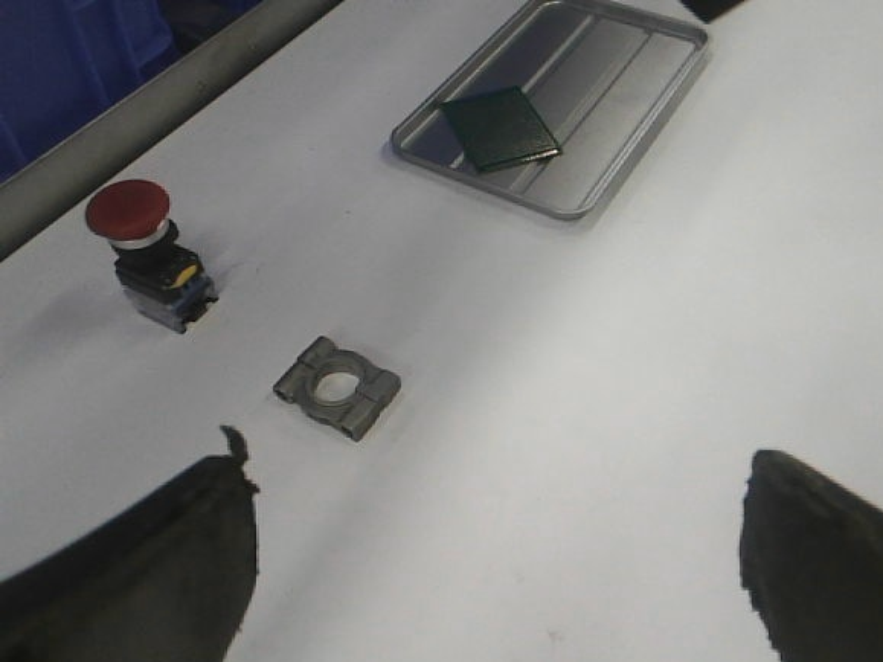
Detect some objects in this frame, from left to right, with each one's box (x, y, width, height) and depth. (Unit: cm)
- blue plastic bin: [0, 0, 177, 180], 43.4 cm
- red push button: [85, 180, 84, 61], 35.4 cm
- gray metal bracket: [273, 337, 128, 104], 35.7 cm
- silver metal tray: [392, 0, 316, 220], 54.4 cm
- dark green square plate: [441, 87, 120, 85], 50.7 cm

